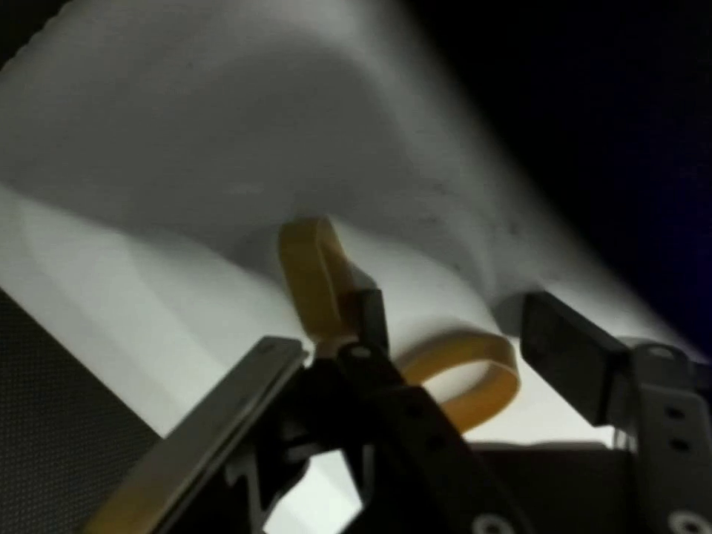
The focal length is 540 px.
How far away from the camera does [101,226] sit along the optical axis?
16.5cm

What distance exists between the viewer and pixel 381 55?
0.430ft

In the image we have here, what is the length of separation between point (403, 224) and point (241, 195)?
4.7 cm

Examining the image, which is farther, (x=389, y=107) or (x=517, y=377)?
(x=517, y=377)

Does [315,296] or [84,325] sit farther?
[84,325]

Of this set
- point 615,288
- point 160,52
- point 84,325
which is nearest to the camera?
point 160,52

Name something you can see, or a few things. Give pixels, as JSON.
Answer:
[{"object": "tan loop-shaped band", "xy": [476, 406]}]

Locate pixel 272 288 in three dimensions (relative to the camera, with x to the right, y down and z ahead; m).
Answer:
(-0.026, 0.007, 0.171)

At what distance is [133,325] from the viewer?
0.19m

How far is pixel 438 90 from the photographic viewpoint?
0.439 ft

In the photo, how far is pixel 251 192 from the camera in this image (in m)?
0.15

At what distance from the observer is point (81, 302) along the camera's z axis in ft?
0.60

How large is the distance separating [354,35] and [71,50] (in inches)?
2.81

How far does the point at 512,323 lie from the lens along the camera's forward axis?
168 mm

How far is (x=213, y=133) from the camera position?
0.481ft

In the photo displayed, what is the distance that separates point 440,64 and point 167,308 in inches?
4.53

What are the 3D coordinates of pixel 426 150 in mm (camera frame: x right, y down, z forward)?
(18, -31, 142)

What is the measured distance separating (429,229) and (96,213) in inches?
3.88
